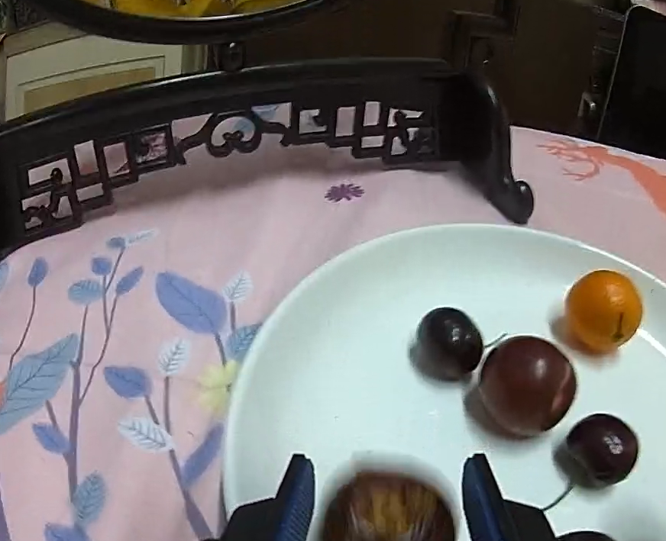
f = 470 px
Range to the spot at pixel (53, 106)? The distance from the camera to the spot at pixel (53, 106) is 0.244 m.
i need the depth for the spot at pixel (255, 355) The spot at pixel (255, 355) sits 0.166 m from the camera.
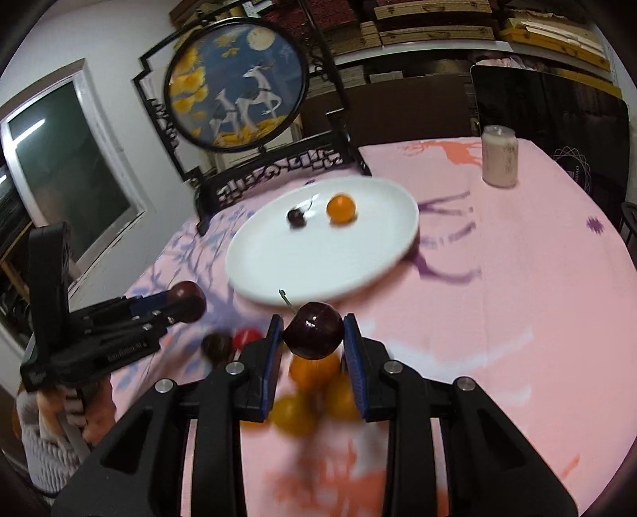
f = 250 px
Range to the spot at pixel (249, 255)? The distance from the camera to the spot at pixel (249, 255) is 0.341 m.
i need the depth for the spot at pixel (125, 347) The spot at pixel (125, 347) sits 0.110 m from the camera.
